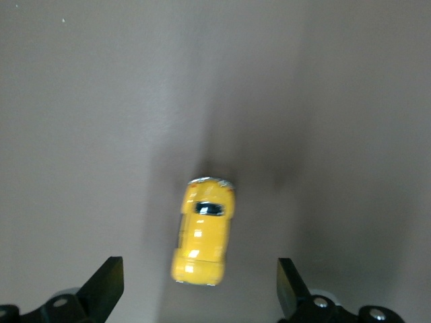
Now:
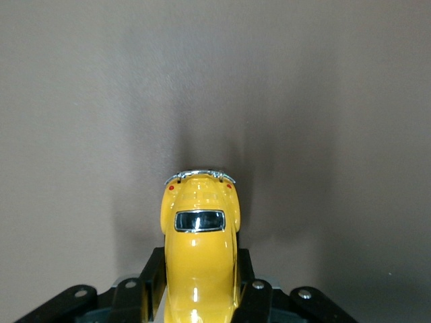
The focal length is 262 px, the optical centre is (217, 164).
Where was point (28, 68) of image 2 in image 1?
[103, 88]
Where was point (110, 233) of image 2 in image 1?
[138, 204]
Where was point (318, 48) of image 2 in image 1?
[295, 104]
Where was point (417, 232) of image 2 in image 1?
[343, 235]
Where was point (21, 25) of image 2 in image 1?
[104, 60]
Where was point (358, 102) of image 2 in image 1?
[316, 143]
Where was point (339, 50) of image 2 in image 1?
[308, 107]
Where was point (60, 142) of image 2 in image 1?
[115, 139]
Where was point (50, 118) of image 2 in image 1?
[111, 122]
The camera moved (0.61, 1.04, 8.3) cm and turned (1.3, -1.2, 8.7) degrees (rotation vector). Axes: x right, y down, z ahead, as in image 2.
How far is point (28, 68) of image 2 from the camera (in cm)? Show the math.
Match in image 1: (103, 88)
Lens distortion: small
Corrected for the turn = (103, 88) rotated by (-1.3, 1.2, -8.7) degrees = (101, 112)
Disparity in x = 101 − 28 = 73 px
Pixels from centre = 101 − 217 = -116 px
Depth = (focal length × move right − pixels from centre × move ahead) ÷ disparity = (262 × 0.61 − (-116) × 8.3) ÷ 73 = (159.82 − (-962.8)) ÷ 73 = 1122.62 ÷ 73 = 15.4 cm
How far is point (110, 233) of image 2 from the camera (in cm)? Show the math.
Match in image 1: (138, 204)
Lens distortion: small
Corrected for the turn = (138, 204) rotated by (-1.3, 1.2, -8.7) degrees = (151, 221)
Disparity in x = 151 − 110 = 41 px
Pixels from centre = 151 − 217 = -66 px
Depth = (focal length × move right − pixels from centre × move ahead) ÷ disparity = (262 × 0.61 − (-66) × 8.3) ÷ 41 = (159.82 − (-547.8)) ÷ 41 = 707.62 ÷ 41 = 17.3 cm
